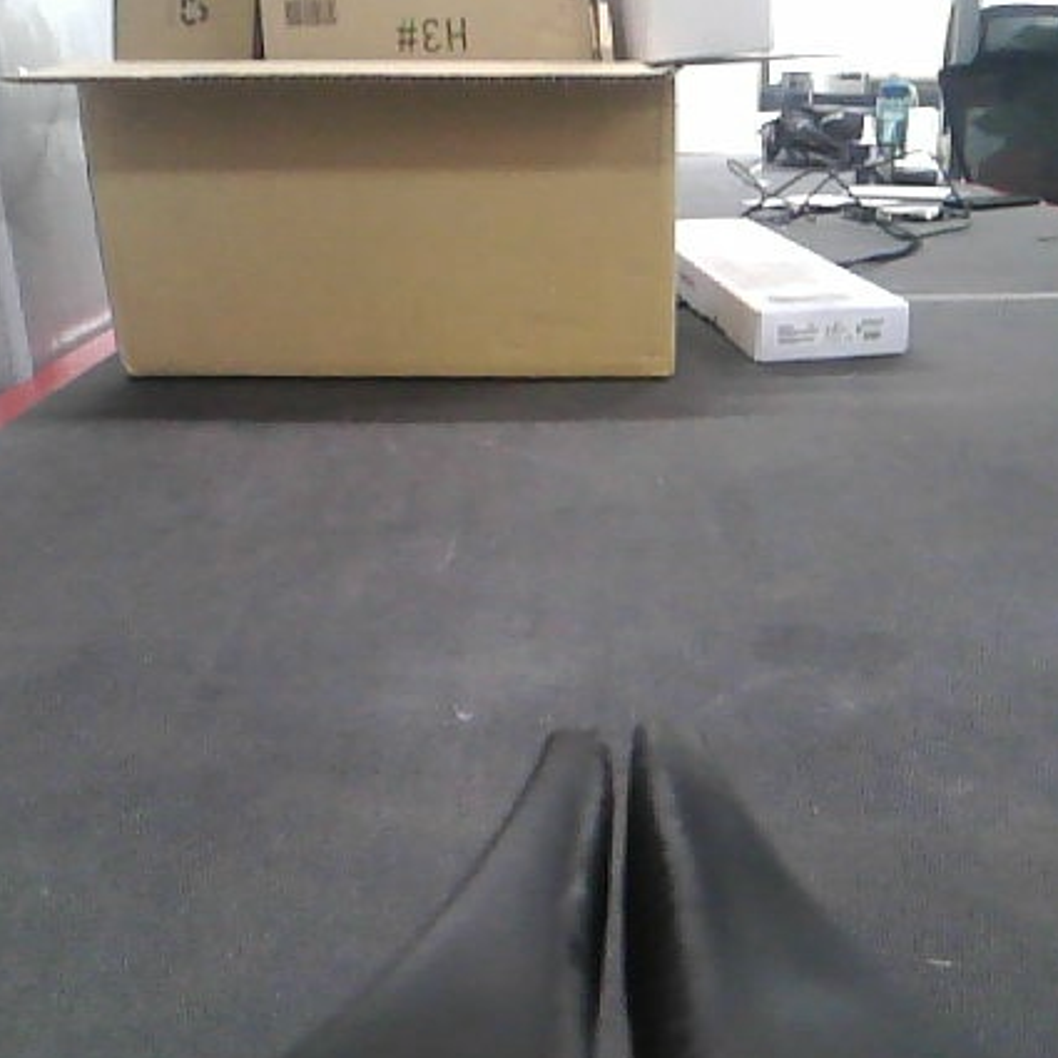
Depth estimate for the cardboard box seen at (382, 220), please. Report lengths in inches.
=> It's roughly 37.3 inches from the lens.
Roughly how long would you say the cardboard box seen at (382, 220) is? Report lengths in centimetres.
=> Around 44.2 centimetres long.
